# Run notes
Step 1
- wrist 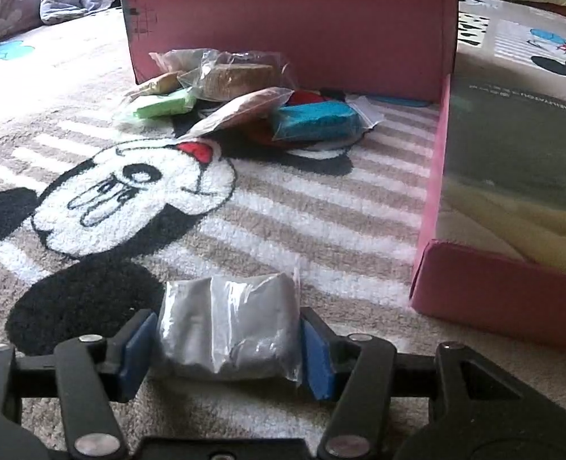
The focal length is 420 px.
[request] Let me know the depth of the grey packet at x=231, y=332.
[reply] 119 millimeters
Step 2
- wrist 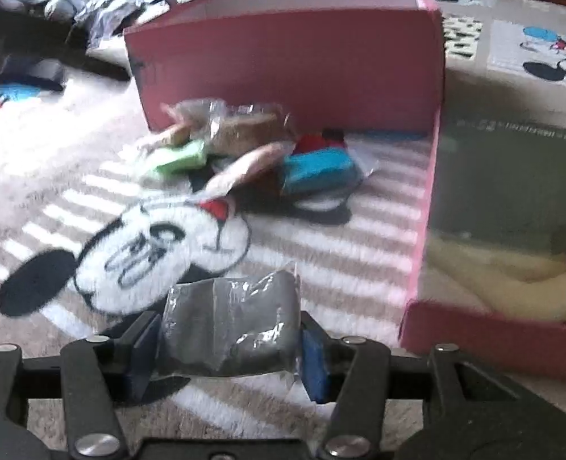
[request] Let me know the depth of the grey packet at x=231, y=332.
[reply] 119 millimeters
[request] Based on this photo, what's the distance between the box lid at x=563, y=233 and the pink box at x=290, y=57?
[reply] 235 millimeters
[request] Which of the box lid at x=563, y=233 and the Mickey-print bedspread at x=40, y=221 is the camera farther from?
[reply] The Mickey-print bedspread
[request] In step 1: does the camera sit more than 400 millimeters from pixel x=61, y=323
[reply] No
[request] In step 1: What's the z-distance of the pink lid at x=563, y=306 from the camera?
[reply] 123 millimeters
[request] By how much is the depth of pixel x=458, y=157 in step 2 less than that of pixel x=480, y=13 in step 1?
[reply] 436 millimeters
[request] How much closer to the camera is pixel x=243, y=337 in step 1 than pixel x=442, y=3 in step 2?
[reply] 683 millimeters
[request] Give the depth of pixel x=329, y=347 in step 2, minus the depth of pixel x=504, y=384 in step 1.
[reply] 23 millimeters
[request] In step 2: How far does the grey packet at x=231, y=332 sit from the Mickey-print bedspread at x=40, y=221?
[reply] 249 millimeters
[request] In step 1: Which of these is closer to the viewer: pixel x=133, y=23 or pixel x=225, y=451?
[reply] Pixel x=225, y=451
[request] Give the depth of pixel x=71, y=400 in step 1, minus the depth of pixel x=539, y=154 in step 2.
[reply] -178 millimeters
